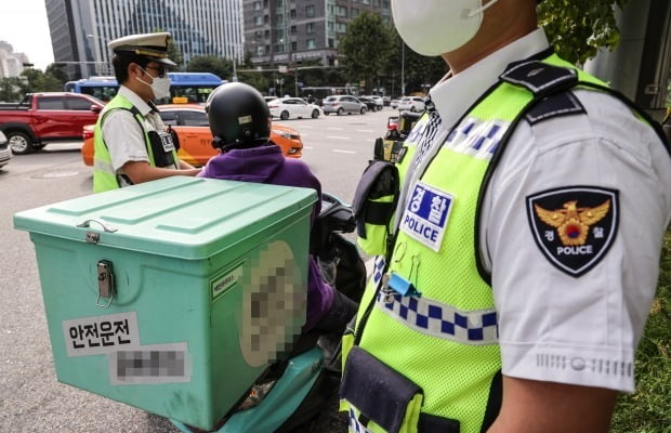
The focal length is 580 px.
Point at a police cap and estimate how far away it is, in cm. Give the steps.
Pixel: (144, 47)
Opposite edges: (108, 42), (167, 49)
Span in the image = √((167 - 108)² + (49 - 42)²) = 59 px
Actual span ≈ 26.0 cm
Depth = focal length × actual span / span in the image = 580 × 26.0 / 59 = 255.6 cm
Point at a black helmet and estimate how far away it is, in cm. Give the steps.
Pixel: (237, 116)
Opposite edges: (218, 87), (257, 144)
Span in the image = √((257 - 218)² + (144 - 87)²) = 69 px
Actual span ≈ 22.6 cm
Depth = focal length × actual span / span in the image = 580 × 22.6 / 69 = 190.0 cm
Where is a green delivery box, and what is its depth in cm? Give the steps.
Pixel: (172, 289)
Opposite edges: (44, 309), (306, 270)
Span in the image = √((306 - 44)² + (309 - 270)²) = 265 px
Actual span ≈ 58.0 cm
Depth = focal length × actual span / span in the image = 580 × 58.0 / 265 = 126.9 cm
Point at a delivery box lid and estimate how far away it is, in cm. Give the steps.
Pixel: (172, 215)
Opposite edges: (14, 224), (311, 207)
Span in the image = √((311 - 14)² + (224 - 207)²) = 297 px
Actual span ≈ 67.3 cm
Depth = focal length × actual span / span in the image = 580 × 67.3 / 297 = 131.4 cm
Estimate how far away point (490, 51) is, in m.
1.054
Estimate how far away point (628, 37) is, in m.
3.108
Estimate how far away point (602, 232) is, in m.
0.838
